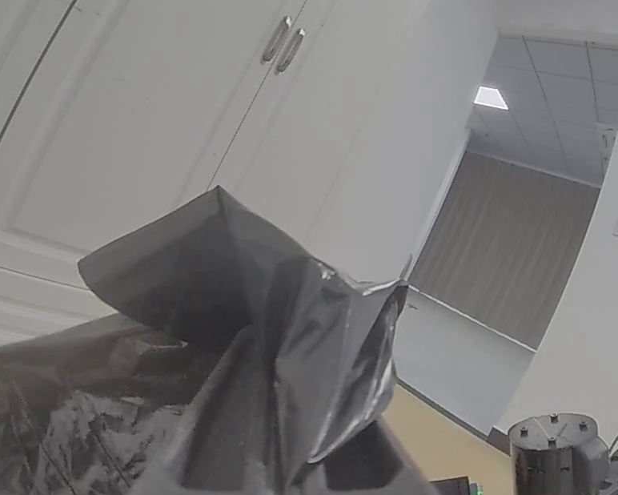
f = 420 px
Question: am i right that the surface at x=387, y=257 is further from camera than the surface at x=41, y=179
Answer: yes

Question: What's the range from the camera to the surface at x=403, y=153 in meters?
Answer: 2.26 m

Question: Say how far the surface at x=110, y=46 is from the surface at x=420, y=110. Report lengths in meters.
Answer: 1.96 m

